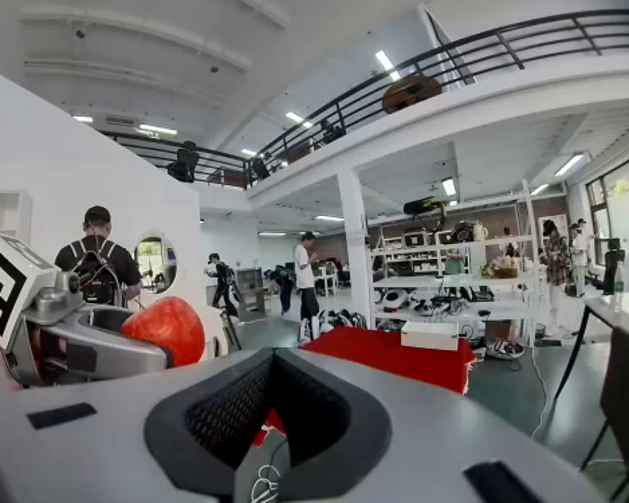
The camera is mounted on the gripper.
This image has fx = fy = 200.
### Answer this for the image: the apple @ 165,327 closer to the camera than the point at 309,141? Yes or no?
Yes.

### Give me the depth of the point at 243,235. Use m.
5.283

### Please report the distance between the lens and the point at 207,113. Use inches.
191.1

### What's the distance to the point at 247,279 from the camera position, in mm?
5131

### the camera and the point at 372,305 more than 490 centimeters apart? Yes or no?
No.

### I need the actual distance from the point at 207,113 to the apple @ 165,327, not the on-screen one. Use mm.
7028

